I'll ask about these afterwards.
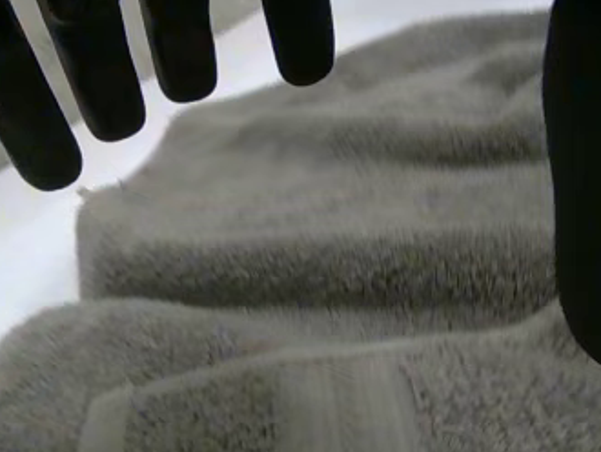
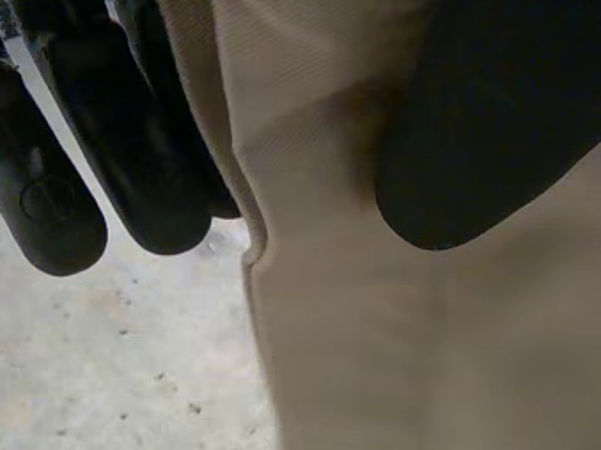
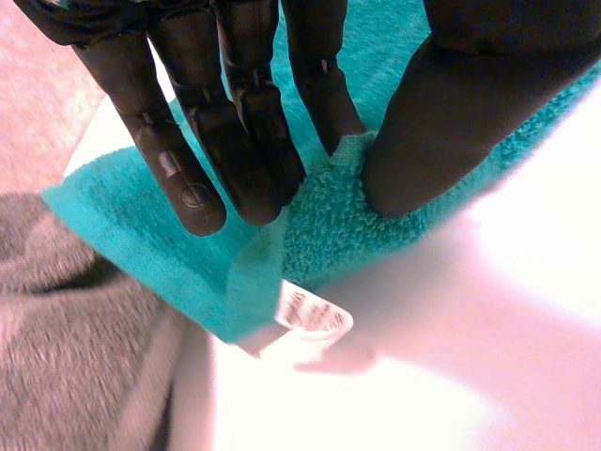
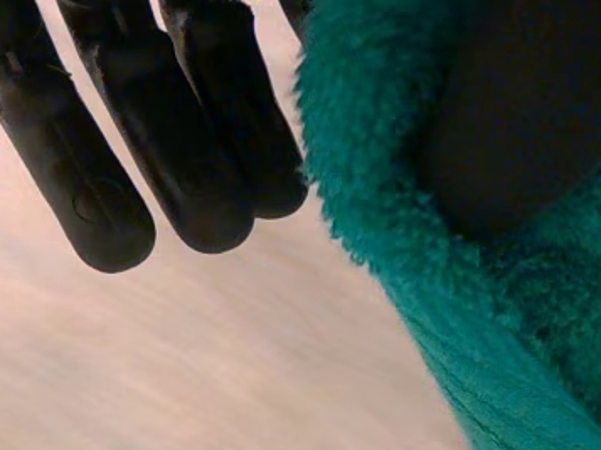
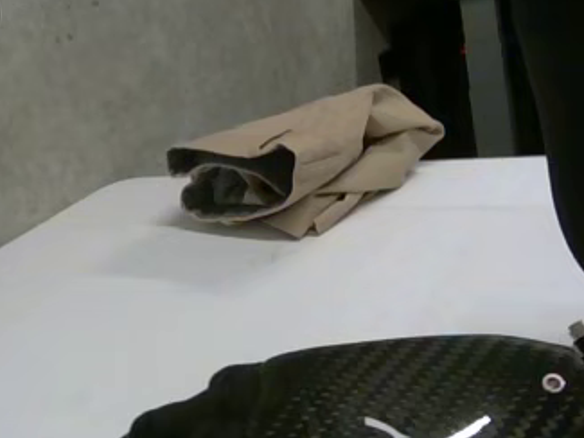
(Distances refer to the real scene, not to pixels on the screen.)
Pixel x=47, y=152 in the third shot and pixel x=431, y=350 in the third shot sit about 61 cm from each other.
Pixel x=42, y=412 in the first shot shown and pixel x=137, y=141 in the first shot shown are 36 cm apart.
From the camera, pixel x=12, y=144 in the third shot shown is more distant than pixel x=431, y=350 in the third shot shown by 34 cm.
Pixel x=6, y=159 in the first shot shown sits 66 cm from the camera.
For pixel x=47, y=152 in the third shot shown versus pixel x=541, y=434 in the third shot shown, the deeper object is pixel x=47, y=152 in the third shot shown.
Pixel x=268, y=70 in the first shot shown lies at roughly 62 cm from the camera.
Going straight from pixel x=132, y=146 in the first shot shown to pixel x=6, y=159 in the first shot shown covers 18 cm.
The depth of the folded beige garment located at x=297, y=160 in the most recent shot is 61 cm.
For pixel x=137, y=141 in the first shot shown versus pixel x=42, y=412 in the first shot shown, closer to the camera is pixel x=42, y=412 in the first shot shown.
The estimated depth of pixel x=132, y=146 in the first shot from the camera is 56 cm.
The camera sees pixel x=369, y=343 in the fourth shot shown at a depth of 56 cm.
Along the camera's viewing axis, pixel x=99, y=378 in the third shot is 16 cm out.
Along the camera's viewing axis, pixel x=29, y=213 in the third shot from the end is 24 cm out.
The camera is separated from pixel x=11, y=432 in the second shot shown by 65 cm.
